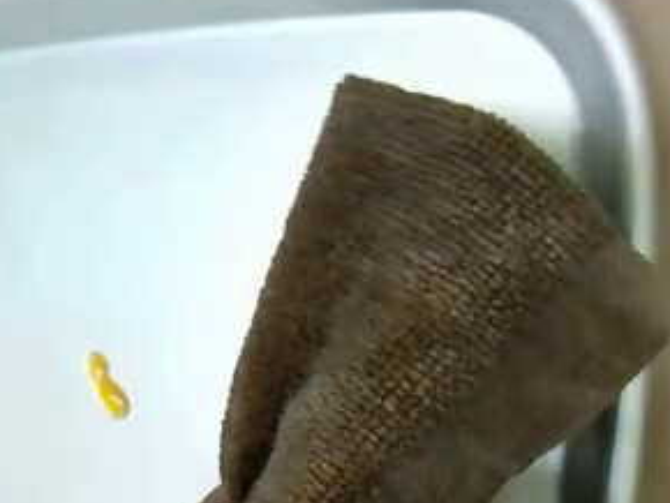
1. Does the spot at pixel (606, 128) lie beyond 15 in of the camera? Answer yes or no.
no
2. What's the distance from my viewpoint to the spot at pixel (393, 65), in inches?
8.3 in
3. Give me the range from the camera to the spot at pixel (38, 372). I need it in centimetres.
24.9 cm
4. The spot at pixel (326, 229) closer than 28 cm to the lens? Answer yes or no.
yes
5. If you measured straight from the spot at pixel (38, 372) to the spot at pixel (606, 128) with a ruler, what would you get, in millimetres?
179 mm
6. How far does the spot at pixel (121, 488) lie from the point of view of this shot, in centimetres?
24.0 cm
